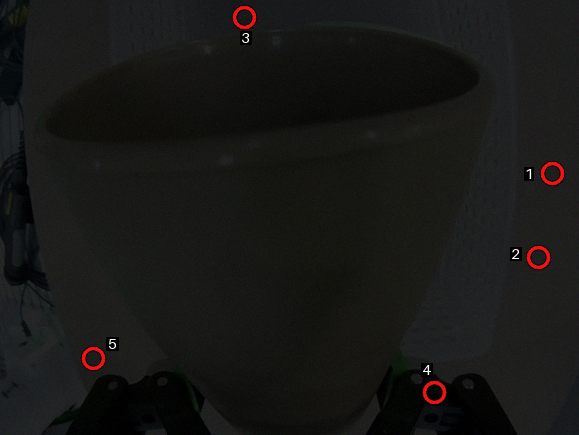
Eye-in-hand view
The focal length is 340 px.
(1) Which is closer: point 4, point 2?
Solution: Point 4
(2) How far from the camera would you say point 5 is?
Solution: Roughly 12.7 inches
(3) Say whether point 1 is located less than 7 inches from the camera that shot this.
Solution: No
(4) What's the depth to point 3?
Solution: Roughly 8.6 inches
